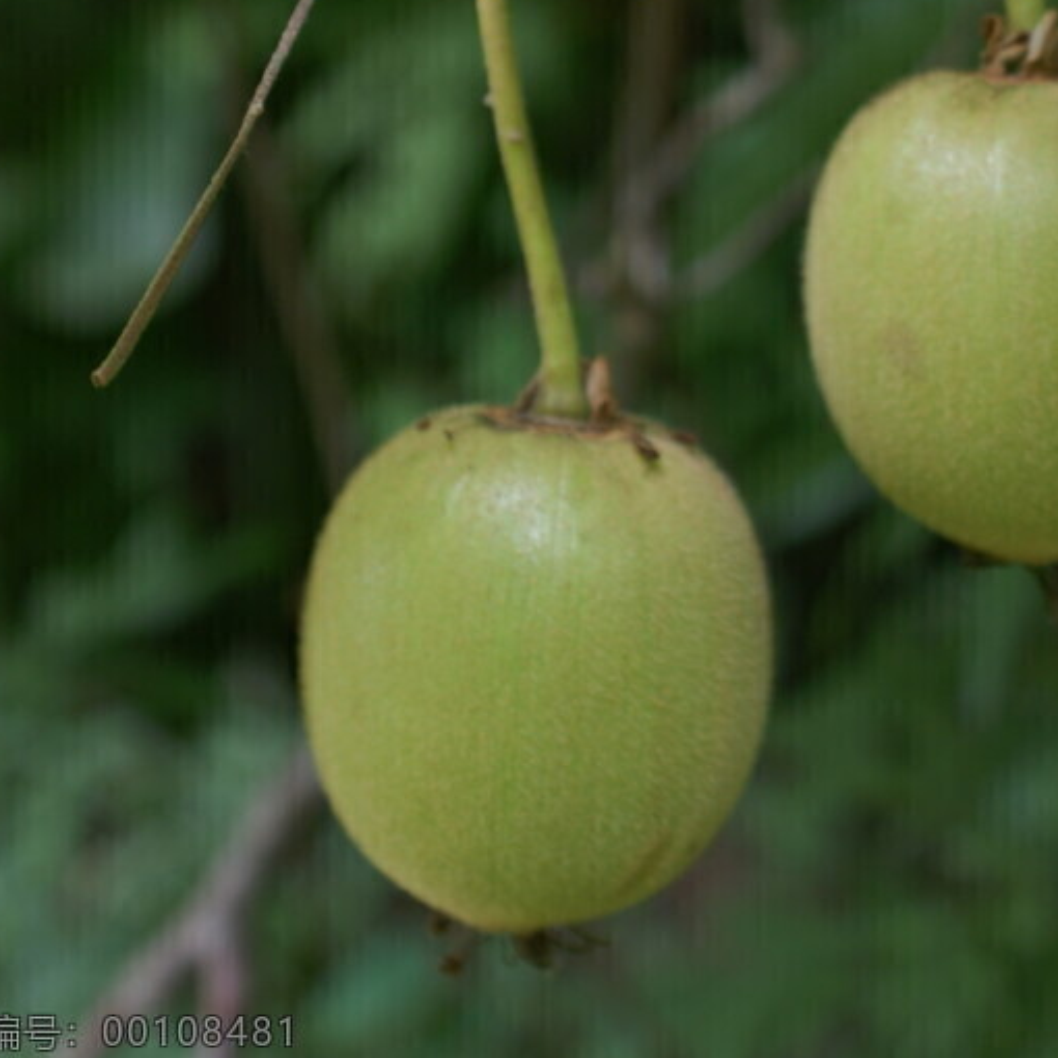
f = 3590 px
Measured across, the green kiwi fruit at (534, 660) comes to 42 millimeters.
